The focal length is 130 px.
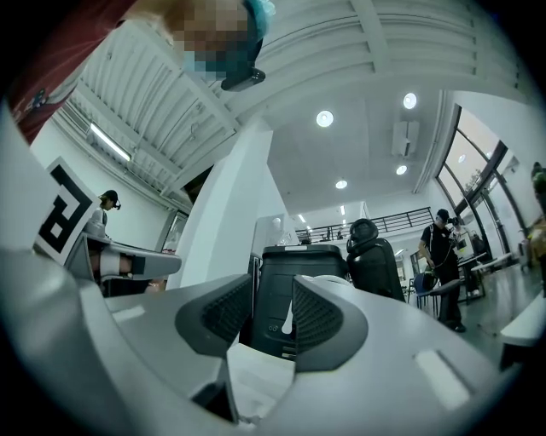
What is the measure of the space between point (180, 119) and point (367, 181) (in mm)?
7734

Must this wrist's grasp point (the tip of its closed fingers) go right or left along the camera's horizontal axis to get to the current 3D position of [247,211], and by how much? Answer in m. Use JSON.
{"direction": "left", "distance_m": 0.143}

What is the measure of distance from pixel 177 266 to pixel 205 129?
224.5 centimetres

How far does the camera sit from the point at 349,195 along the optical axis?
6212 millimetres

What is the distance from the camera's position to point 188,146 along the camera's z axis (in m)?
1.897

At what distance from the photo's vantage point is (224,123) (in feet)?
4.593

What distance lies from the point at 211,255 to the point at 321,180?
6.753 meters

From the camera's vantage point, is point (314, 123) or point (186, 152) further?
point (314, 123)

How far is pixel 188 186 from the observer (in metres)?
2.636

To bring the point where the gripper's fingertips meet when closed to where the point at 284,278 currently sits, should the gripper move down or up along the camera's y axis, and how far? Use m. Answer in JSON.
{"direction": "down", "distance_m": 0.333}

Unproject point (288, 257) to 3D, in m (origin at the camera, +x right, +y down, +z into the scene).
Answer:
(0.095, 0.271, 0.771)

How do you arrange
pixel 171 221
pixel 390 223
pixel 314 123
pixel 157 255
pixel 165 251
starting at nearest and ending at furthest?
pixel 157 255, pixel 165 251, pixel 171 221, pixel 314 123, pixel 390 223

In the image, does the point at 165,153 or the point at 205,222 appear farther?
the point at 165,153

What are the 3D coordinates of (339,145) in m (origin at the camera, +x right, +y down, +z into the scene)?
(2.728, -2.846, 4.679)

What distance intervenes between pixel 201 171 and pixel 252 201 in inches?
72.94

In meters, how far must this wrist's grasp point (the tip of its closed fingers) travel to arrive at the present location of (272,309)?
0.735

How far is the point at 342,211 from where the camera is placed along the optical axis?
20.678 ft

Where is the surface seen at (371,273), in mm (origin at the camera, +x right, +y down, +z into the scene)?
(526, 323, 560)

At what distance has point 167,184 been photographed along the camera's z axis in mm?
2707

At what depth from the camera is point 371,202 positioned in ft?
18.963

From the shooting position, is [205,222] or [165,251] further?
[165,251]

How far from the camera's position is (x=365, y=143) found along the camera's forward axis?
169.49 inches

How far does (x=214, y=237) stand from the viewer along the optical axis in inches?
20.99

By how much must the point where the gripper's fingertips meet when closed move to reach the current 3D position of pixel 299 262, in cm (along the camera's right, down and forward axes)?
(16.0, 24.1, 63.1)

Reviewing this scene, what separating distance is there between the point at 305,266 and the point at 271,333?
16.94 inches

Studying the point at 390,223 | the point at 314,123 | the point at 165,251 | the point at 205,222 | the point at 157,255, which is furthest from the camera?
the point at 390,223

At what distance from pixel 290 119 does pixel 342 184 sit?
536.6 centimetres
